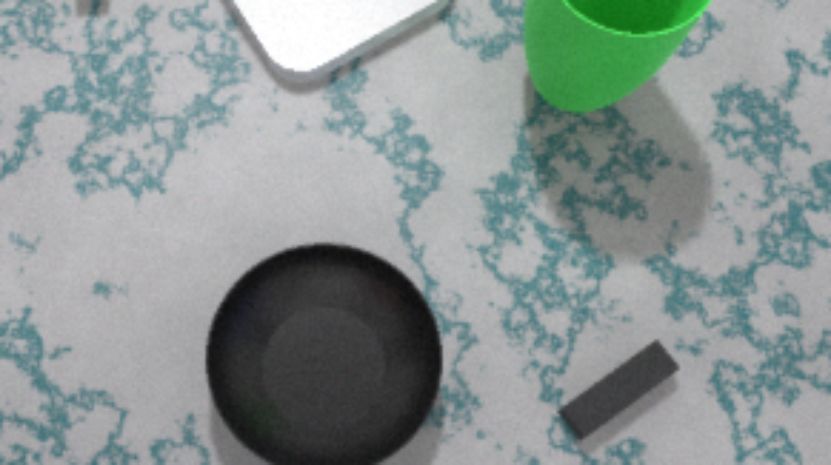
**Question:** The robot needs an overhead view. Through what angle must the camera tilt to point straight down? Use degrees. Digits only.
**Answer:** 18

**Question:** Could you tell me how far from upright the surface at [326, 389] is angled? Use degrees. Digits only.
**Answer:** 90

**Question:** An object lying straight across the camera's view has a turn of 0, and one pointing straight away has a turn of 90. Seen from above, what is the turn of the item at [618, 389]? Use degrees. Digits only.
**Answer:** 36

